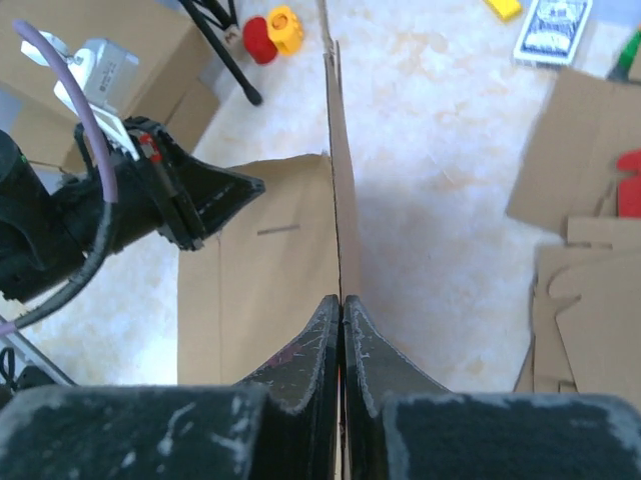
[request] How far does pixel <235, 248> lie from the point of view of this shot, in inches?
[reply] Approximately 22 in
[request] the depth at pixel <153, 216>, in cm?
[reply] Approximately 33 cm
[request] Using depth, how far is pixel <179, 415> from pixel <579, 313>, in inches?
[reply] Approximately 17 in
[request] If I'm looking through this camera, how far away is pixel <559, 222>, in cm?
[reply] Approximately 43 cm
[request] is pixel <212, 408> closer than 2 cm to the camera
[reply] Nope
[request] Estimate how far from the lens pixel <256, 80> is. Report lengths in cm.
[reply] Approximately 65 cm
